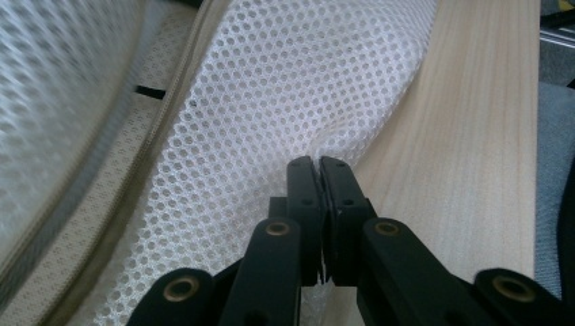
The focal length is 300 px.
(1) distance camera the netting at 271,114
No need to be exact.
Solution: approximately 12 cm
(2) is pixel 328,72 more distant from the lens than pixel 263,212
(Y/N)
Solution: Y
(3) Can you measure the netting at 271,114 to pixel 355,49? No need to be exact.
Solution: approximately 4 cm
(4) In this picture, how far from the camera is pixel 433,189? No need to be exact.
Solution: approximately 12 cm
